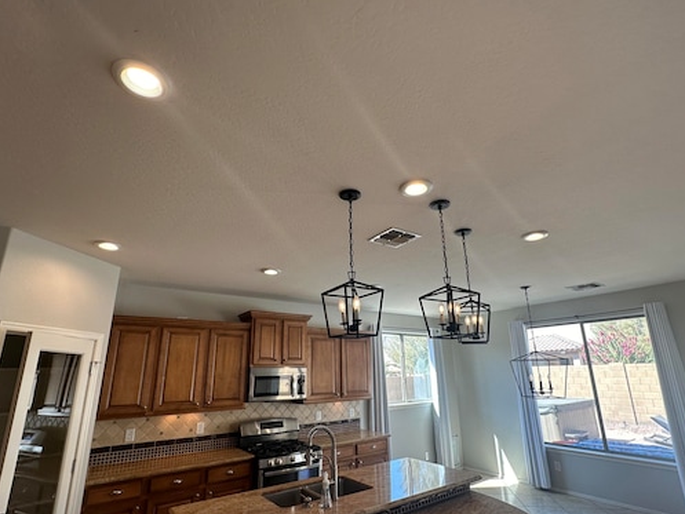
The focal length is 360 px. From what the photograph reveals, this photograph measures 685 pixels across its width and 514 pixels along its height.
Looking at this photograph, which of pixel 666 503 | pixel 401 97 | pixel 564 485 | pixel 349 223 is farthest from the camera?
pixel 564 485

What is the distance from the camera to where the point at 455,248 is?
9.79ft

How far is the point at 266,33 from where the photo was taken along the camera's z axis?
44.4 inches

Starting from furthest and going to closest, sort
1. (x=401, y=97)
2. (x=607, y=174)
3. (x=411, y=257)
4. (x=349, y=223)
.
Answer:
(x=411, y=257), (x=349, y=223), (x=607, y=174), (x=401, y=97)

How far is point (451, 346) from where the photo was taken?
6472mm

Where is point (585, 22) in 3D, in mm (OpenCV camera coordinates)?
(732, -702, 1087)

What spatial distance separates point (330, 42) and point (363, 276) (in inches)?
108

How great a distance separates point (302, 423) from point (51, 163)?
3939 mm

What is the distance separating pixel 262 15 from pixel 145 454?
4084mm

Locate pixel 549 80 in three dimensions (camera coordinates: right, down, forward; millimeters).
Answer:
(745, -630, 1291)

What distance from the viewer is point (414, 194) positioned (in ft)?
6.73

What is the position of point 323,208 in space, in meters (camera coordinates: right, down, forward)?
(-0.12, -0.29, 2.23)

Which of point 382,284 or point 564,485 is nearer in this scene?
point 382,284

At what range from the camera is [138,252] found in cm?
299

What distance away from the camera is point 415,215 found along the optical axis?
7.65ft

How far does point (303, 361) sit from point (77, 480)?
231 centimetres

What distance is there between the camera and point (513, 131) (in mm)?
1552

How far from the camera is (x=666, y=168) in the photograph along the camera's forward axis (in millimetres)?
1844

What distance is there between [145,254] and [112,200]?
993 millimetres

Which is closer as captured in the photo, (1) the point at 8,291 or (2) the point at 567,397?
(1) the point at 8,291

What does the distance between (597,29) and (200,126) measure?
143 centimetres

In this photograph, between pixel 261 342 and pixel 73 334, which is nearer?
pixel 73 334

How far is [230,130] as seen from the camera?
1533 mm
